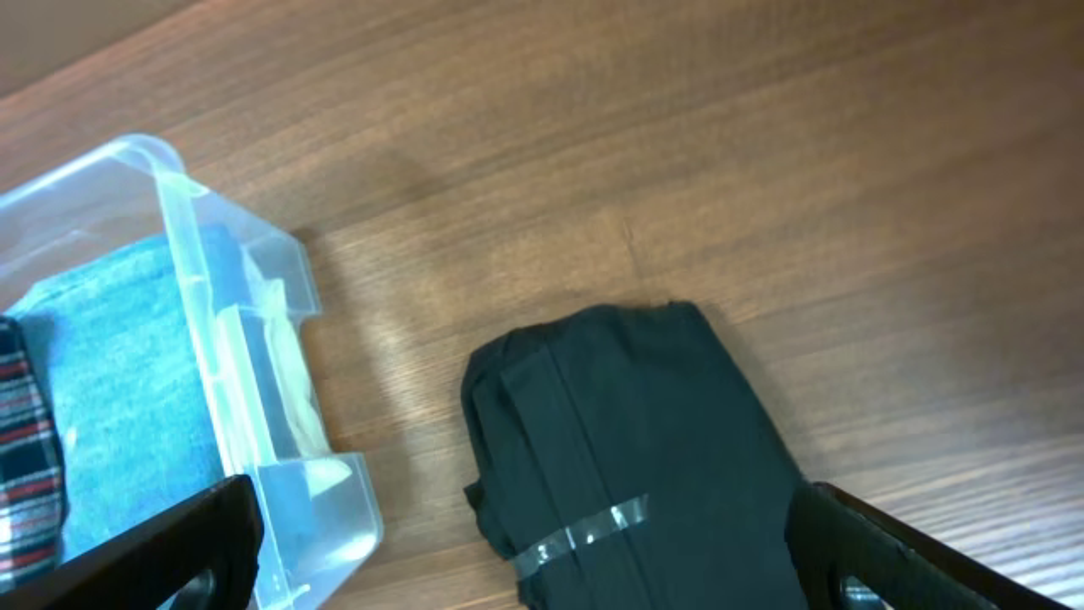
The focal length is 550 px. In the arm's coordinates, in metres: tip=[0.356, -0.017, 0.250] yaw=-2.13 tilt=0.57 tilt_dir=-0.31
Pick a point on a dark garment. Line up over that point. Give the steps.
Dark garment: at (615, 414)
Where the gripper would land: (600, 412)
Error right in the image ~ 0.008 m
Error up in the image ~ -0.001 m
Image right, in the arm's axes = (cos(yaw), sin(yaw)) = (cos(-2.13), sin(-2.13)) = (-0.531, -0.848)
Image up, in the arm's axes = (-sin(yaw), cos(yaw)) = (0.848, -0.531)
Move = error right * image right + error up * image up = 0.008 * (-0.531, -0.848) + (-0.001) * (0.848, -0.531) = (-0.005, -0.006) m
Target = tip + move = (0.356, -0.017) + (-0.005, -0.006) = (0.351, -0.023) m
Length of the move = sqrt((-0.005)**2 + (-0.006)**2) = 0.008 m
Lined up before the move (within 0.02 m)? 0.008 < 0.02, so yes
